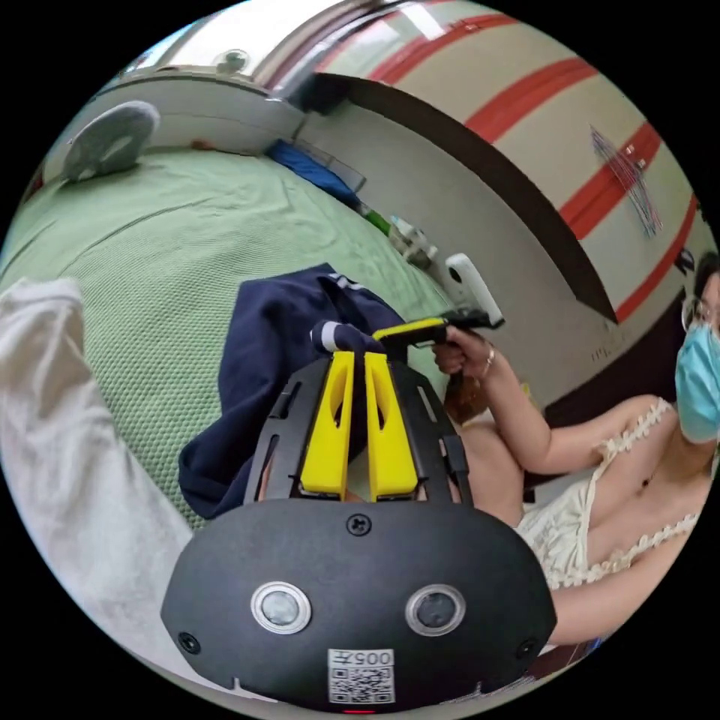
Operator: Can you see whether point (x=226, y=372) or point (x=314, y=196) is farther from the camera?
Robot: point (x=314, y=196)
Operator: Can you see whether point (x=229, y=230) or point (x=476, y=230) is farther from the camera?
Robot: point (x=476, y=230)
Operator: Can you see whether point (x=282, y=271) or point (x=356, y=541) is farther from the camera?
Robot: point (x=282, y=271)
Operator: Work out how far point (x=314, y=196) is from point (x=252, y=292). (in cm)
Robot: 78.5
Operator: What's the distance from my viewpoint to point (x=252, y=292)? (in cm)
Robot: 25.6
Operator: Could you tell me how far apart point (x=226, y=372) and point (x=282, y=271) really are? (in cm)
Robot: 23.0
